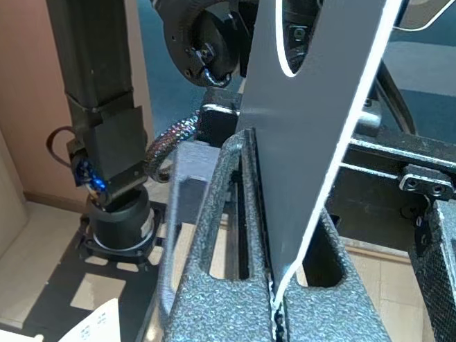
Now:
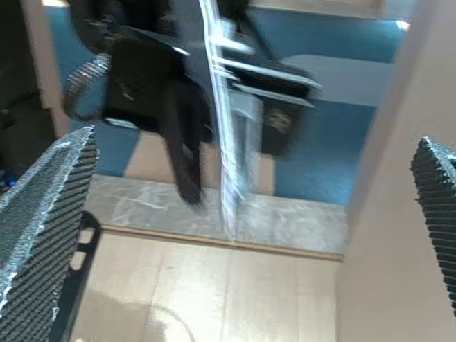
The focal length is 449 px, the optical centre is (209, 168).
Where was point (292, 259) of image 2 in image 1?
[377, 262]
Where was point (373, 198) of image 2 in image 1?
out of view
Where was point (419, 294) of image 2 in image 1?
out of view
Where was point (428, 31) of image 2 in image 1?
out of view
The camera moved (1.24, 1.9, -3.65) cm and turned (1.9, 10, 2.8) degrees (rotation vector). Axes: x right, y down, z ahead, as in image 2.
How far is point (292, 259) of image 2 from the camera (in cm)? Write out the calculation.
In image 1: (377, 262)
Lens distortion: small
Corrected for the turn = (377, 262) rotated by (-1.9, -10, -2.8) degrees = (298, 267)
Shift in y = 267 - 259 = 8 px, too small to triangulate
Depth ≈ 135.3 cm
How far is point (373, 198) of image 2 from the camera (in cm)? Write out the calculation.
In image 1: out of view, so can't triangulate
Depth ≈ 103.3 cm
